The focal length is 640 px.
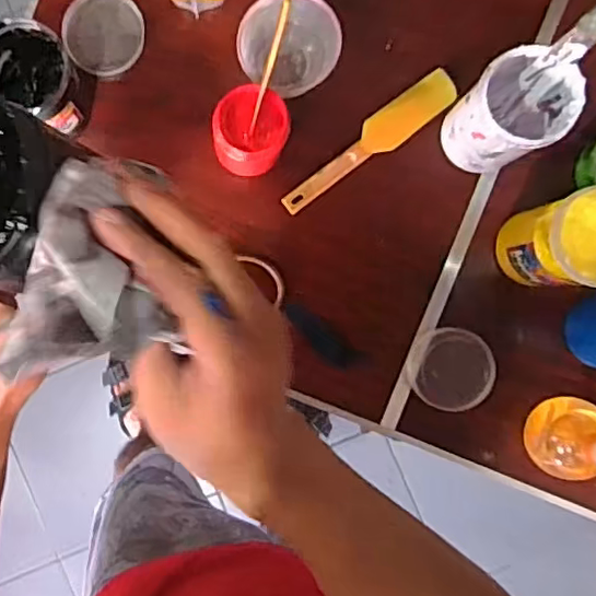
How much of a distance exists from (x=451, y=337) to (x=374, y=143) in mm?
249

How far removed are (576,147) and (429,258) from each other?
0.718 ft

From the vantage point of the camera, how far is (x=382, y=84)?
0.791m

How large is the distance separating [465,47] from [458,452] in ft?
1.575

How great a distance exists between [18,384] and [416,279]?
54.3cm

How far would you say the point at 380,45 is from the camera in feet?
2.595

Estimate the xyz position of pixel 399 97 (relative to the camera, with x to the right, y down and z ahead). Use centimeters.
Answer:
(11.7, -24.1, 79.2)

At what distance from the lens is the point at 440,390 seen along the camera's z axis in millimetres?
793

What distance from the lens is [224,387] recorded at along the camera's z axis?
263mm

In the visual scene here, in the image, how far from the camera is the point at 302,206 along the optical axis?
30.78 inches

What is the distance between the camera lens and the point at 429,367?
795mm

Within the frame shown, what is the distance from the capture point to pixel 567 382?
79.3 cm

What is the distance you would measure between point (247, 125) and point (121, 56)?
0.666 ft

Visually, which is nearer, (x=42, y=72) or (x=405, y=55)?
(x=42, y=72)

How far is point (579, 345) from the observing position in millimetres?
767

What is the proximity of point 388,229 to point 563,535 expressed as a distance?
3.586 feet

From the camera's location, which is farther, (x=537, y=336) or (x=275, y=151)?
(x=537, y=336)

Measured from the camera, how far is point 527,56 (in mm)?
672

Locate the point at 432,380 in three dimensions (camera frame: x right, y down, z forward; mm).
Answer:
(155, 98, 793)

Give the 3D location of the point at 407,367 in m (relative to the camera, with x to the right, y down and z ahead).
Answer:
(0.127, 0.084, 0.796)

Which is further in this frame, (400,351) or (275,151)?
(400,351)
